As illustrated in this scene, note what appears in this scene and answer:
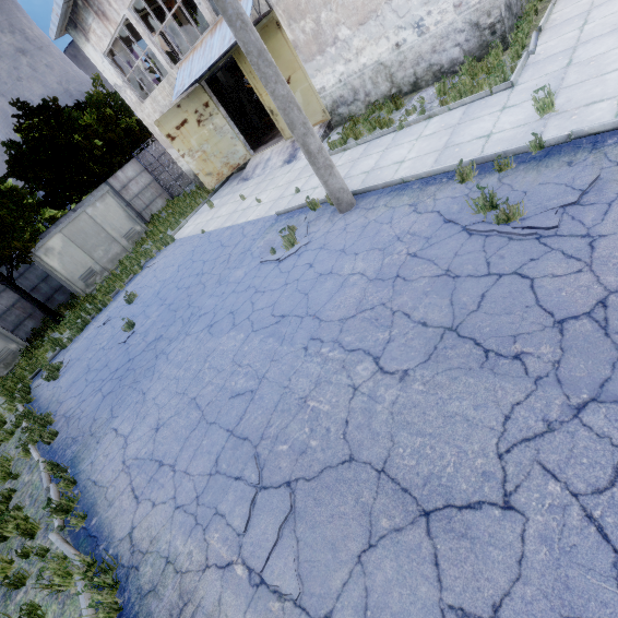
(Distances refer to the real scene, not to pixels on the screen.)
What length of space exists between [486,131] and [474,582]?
7.82 m

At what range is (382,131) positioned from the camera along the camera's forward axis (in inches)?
413

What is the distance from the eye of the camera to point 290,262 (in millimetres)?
8272

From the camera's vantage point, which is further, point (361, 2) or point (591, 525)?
point (361, 2)

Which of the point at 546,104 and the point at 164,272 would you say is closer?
the point at 546,104

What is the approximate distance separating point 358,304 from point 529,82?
21.8 feet

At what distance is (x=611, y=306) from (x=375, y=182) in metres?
6.14

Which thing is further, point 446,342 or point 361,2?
point 361,2

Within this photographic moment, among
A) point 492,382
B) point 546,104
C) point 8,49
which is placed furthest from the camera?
point 8,49

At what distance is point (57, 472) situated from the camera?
729cm

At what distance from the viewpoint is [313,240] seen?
8379 millimetres

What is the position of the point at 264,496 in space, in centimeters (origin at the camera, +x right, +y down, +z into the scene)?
(-54, 228, 427)

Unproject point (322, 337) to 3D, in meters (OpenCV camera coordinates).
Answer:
(0.22, 0.47, 5.75)

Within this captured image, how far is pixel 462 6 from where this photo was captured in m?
9.46

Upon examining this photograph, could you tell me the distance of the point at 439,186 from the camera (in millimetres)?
6921

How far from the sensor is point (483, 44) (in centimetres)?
988

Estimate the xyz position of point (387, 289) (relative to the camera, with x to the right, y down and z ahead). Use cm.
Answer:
(126, -31, 567)

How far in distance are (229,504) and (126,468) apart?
9.80 ft

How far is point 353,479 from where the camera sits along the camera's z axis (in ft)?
12.6

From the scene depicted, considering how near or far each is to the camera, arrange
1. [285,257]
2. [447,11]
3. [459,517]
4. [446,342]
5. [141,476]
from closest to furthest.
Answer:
[459,517] → [446,342] → [141,476] → [285,257] → [447,11]

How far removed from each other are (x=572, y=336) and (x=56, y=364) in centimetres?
1506

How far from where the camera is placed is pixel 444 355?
426 centimetres

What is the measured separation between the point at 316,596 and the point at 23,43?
10078 centimetres
